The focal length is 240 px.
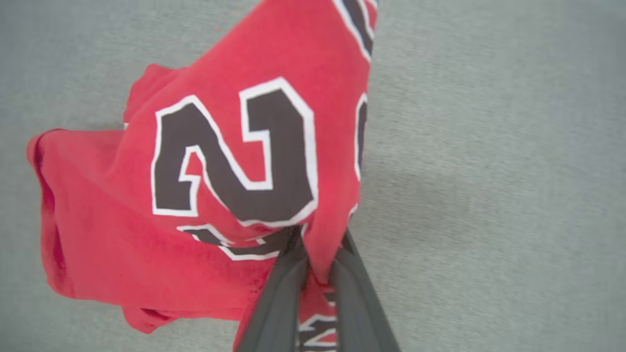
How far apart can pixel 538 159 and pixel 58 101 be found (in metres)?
0.410

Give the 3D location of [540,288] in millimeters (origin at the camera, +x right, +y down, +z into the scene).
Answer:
(177, 89, 184)

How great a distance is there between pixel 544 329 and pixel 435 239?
0.109m

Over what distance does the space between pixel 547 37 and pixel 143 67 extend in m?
0.385

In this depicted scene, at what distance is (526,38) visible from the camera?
0.233 m

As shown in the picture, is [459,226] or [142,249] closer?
[142,249]

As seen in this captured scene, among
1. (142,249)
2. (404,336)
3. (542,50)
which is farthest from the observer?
(542,50)

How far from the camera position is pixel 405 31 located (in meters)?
0.221

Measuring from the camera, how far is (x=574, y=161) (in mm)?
208

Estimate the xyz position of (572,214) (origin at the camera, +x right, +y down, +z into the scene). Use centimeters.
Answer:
(21.9, 3.3, 19.7)

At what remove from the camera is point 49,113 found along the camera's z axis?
19.3 centimetres

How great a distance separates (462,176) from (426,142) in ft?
0.133

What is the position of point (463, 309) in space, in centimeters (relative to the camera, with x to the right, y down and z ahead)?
(11.3, 10.1, 18.0)

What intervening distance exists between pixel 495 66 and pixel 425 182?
13.4 cm

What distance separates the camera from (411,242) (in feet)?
0.616

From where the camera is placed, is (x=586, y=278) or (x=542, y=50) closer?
(x=586, y=278)

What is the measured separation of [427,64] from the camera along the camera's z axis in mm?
214

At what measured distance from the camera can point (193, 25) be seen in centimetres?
21.0

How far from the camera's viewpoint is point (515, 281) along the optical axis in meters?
0.185

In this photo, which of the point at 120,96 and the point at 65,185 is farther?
the point at 120,96

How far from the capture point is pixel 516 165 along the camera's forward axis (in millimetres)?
202

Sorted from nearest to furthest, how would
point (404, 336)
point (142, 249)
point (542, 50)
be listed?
point (142, 249)
point (404, 336)
point (542, 50)

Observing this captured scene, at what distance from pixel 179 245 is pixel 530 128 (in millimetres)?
286
